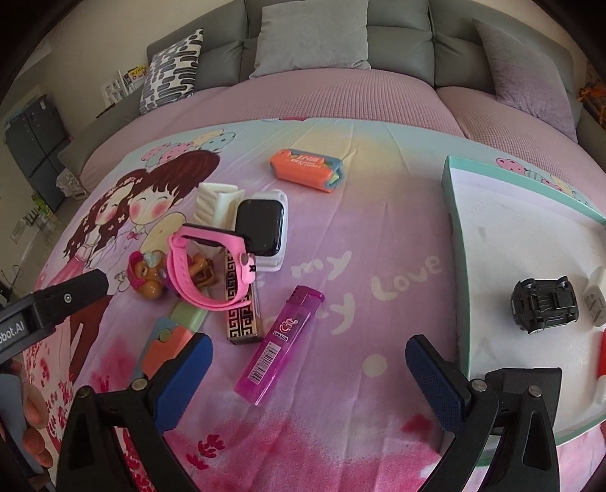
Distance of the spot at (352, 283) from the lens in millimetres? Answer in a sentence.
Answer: I'd say 151 mm.
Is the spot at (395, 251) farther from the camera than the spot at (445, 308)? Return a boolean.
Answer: True
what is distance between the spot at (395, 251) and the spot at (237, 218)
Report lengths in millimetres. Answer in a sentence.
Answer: The distance is about 110 mm.
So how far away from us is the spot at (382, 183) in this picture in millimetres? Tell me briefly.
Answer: Around 197 mm.
